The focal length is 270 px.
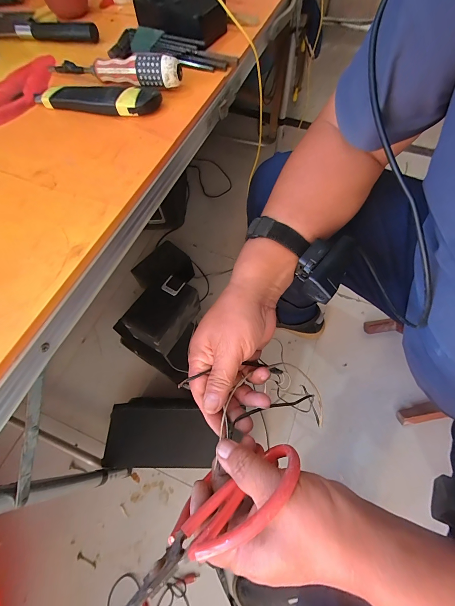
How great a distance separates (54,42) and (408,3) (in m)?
0.480

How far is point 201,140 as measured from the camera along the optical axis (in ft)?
1.209

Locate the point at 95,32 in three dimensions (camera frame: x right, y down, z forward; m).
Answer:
(-0.190, -0.391, 0.398)

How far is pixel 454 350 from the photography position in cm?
23.8

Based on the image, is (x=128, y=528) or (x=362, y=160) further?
(x=128, y=528)

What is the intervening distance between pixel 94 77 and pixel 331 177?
1.095ft

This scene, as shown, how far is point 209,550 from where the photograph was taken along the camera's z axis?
6.92 inches

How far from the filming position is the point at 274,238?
0.272 meters

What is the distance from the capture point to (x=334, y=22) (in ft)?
4.159

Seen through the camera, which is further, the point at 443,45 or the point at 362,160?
the point at 362,160

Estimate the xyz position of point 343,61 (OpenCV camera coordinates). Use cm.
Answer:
(59.3, -123.5, 137.7)

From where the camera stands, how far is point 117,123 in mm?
324

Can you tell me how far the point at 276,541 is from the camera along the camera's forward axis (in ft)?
0.593

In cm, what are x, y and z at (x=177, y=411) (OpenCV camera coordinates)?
(-10.3, 22.7, 57.5)

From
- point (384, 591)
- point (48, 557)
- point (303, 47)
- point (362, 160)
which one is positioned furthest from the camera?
point (303, 47)

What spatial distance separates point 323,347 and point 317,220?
0.544 metres

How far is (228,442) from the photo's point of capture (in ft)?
0.763

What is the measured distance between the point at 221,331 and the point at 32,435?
0.212 meters

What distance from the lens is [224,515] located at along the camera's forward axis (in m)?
0.201

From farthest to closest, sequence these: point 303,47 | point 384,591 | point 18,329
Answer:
point 303,47
point 18,329
point 384,591

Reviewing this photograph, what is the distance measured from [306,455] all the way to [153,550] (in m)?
0.373

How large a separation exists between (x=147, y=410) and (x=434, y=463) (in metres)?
0.647

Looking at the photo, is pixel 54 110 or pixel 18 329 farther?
pixel 54 110
